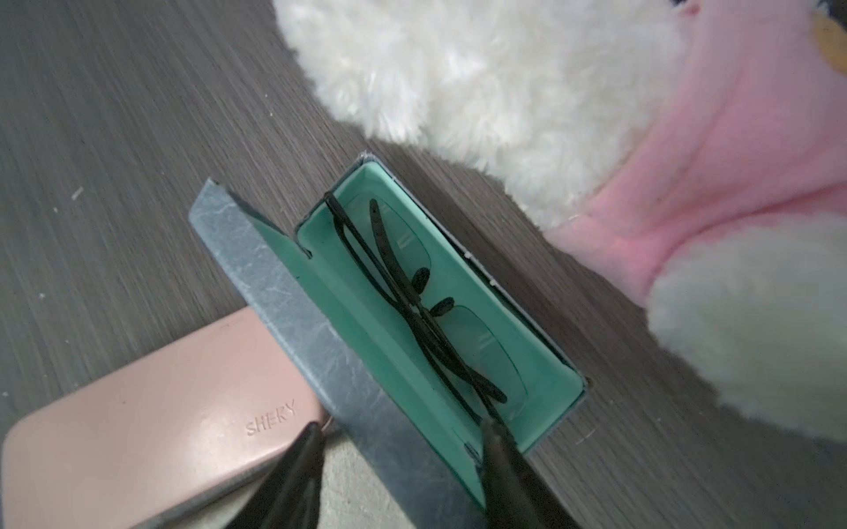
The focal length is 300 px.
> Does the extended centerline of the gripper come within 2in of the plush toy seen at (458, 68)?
No.
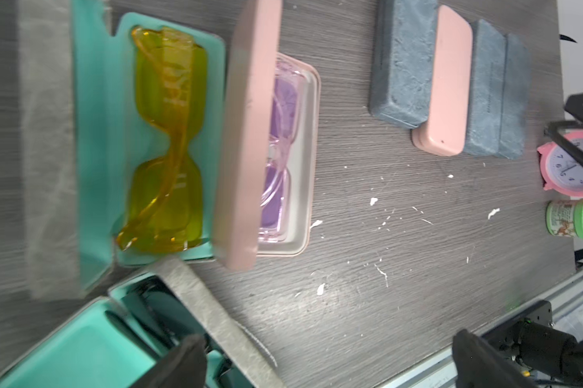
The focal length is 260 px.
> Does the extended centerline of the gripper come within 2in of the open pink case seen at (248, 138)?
No.
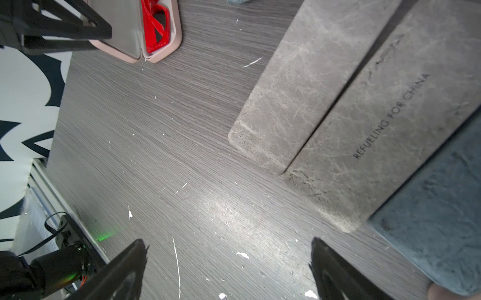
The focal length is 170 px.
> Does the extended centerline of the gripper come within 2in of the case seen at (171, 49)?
No.
